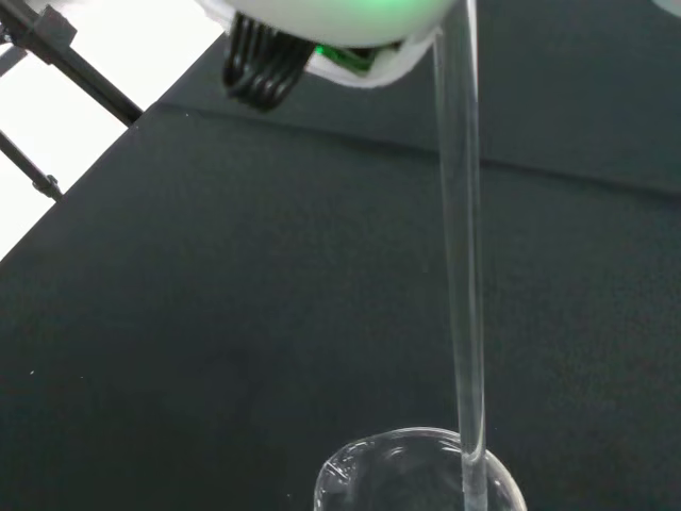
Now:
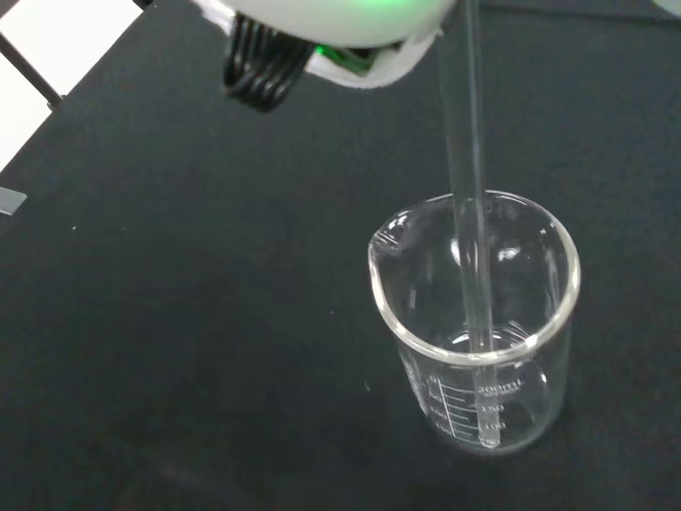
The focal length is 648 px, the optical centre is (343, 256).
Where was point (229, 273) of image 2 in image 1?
[185, 437]
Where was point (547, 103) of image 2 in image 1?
[517, 268]
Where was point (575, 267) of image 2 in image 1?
out of view
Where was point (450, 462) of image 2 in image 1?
out of view
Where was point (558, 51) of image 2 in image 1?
[529, 211]
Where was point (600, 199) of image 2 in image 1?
[568, 382]
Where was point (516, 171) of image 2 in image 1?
[484, 342]
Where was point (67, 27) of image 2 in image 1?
[62, 91]
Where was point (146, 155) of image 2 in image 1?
[112, 293]
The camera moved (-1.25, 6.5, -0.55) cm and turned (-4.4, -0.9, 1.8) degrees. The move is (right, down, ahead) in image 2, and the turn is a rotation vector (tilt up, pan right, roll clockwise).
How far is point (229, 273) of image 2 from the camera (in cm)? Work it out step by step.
Same point in image 1: (185, 437)
Lens distortion: small
With the camera's turn undone = (185, 437) rotated by (4.4, 0.9, -1.8) degrees = (203, 388)
Shift in y = 388 − 273 = 115 px
Pixels from centre = 388 − 256 = 132 px
Depth = (focal length × move down − pixels from centre × move ahead) / shift = (648 × 6.5 − 132 × (-0.55)) / 115 = (4212 − (-72.6)) / 115 = 4284.6 / 115 = 37.3 cm
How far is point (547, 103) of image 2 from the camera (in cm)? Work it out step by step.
Same point in image 1: (517, 268)
Lens distortion: small
With the camera's turn undone = (517, 268) rotated by (4.4, 0.9, -1.8) degrees = (528, 212)
Shift in y = 212 − 103 = 109 px
Pixels from centre = 212 − 256 = -44 px
Depth = (focal length × move down − pixels from centre × move ahead) / shift = (648 × 6.5 − (-44) × (-0.55)) / 109 = (4212 − 24.2) / 109 = 4187.8 / 109 = 38.4 cm
